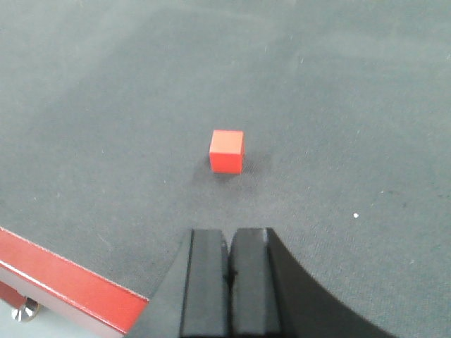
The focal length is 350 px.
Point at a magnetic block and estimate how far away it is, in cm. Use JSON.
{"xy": [227, 142], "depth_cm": 38.8}
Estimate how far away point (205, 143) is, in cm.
43.4
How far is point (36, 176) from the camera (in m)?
0.41
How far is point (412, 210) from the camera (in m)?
0.35
